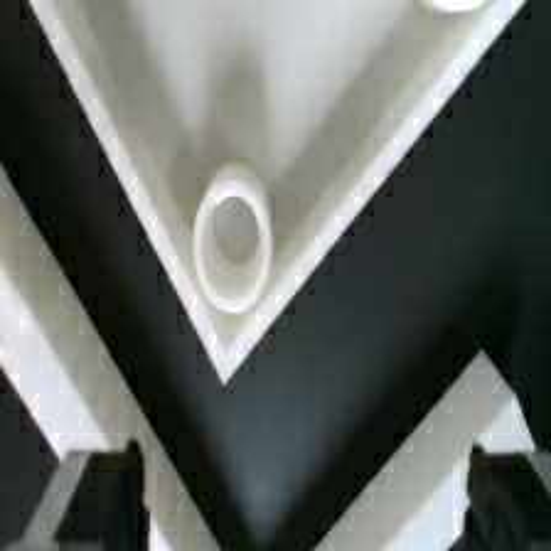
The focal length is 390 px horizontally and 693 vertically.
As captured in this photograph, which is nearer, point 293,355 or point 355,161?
point 355,161

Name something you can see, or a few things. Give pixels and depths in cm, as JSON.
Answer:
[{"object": "round socket", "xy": [232, 239], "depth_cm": 18.4}]

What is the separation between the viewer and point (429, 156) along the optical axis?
0.18 metres

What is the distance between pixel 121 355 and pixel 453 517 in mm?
166

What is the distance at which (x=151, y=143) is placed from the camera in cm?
17.5

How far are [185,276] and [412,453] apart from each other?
12.5 centimetres

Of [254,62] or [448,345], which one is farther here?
[448,345]

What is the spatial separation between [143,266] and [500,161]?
17.3 cm

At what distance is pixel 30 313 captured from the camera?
16.1cm

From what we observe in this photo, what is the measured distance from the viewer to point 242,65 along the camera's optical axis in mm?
172

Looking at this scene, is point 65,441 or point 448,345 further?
point 448,345

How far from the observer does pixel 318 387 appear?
0.657 ft

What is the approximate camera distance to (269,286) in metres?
0.17

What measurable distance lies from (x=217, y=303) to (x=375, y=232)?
7.9 cm

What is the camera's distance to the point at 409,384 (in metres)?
0.20

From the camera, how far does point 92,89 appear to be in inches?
5.86

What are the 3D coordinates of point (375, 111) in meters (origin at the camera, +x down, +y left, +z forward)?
(-0.041, -0.044, 0.177)

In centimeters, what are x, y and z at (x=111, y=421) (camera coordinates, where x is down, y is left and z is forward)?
(3.8, 7.4, 17.3)
